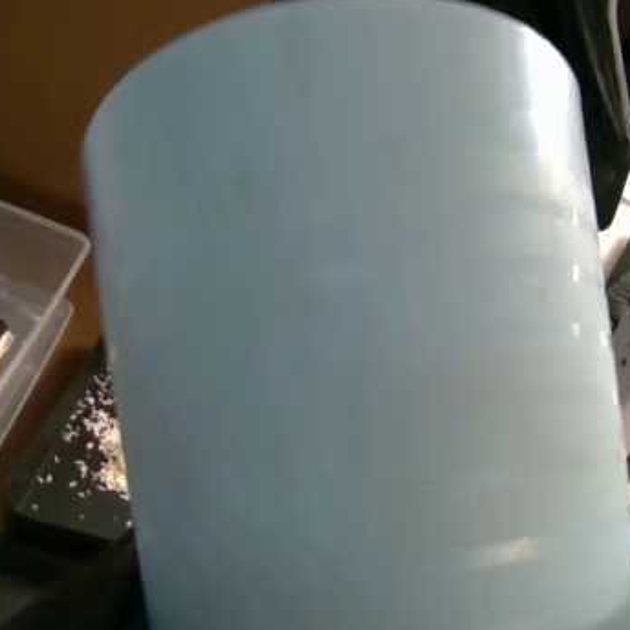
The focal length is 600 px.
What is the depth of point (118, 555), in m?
0.074
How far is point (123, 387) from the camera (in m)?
0.069
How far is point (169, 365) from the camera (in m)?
0.062
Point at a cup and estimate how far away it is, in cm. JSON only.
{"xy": [354, 325], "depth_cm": 5.7}
